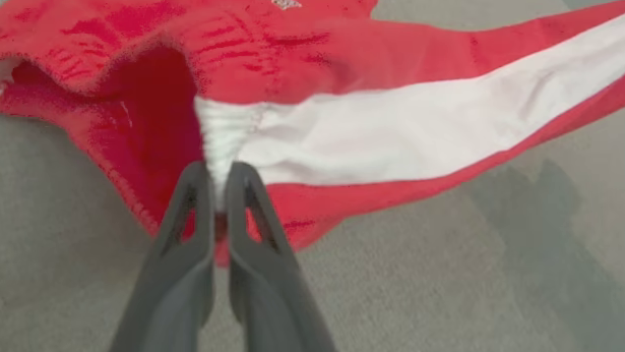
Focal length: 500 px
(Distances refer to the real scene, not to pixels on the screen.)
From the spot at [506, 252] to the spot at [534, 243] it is 33 millimetres.
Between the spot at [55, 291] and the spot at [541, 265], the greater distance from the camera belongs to the spot at [541, 265].
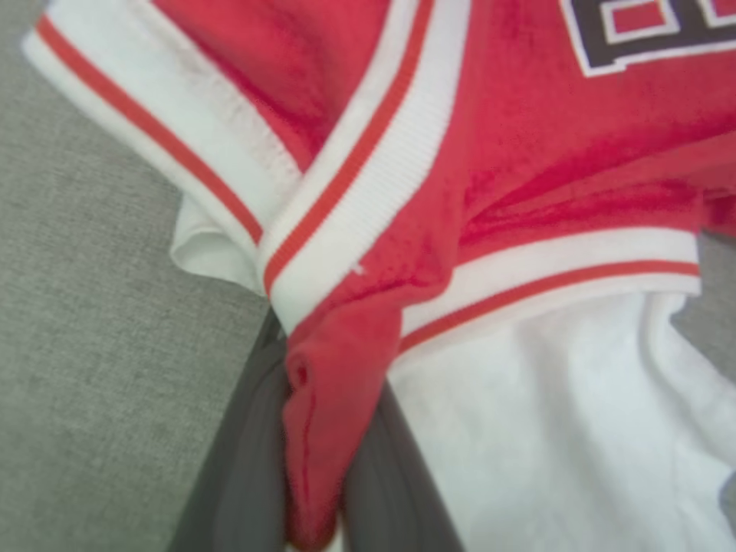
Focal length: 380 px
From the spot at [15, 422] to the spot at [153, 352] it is 48 millimetres.
